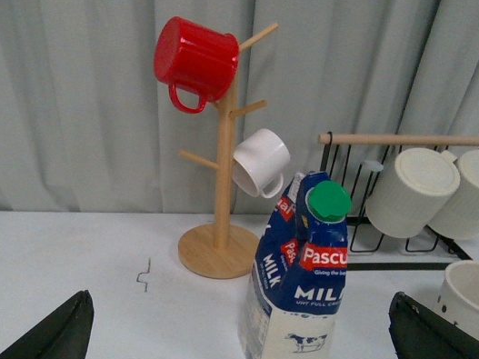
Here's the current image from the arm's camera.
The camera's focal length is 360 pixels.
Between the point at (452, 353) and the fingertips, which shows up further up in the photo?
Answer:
the fingertips
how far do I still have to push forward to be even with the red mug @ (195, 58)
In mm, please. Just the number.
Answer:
322
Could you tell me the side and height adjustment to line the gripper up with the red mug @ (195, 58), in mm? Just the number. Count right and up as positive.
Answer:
(-15, 26)
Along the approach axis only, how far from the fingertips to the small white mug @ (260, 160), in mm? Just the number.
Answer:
372
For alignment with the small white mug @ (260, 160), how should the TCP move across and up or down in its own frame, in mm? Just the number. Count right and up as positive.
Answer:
(68, -103)
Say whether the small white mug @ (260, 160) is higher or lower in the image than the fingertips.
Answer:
higher
